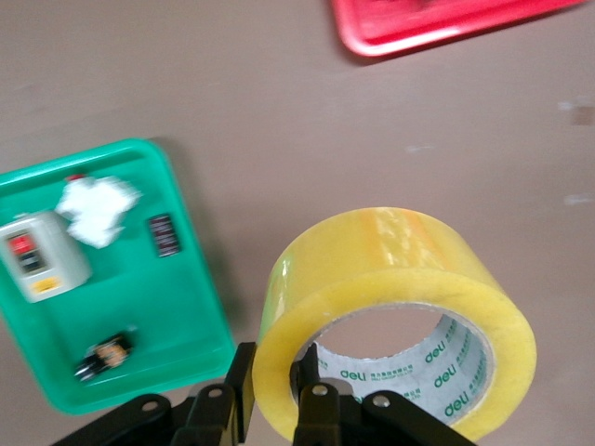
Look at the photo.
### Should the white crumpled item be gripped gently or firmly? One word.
Gently

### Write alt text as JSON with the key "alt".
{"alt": "A black gripper at a roll of yellow tape, near a green tray of small items and a red tray."}

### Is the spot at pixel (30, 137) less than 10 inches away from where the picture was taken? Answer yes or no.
no

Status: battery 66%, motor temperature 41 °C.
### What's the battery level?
66%

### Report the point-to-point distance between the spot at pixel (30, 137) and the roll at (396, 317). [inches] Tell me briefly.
Around 21.1 inches.

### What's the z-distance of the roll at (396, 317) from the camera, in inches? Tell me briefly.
20.6 inches from the camera.

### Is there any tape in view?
Yes, a yellowish roll.

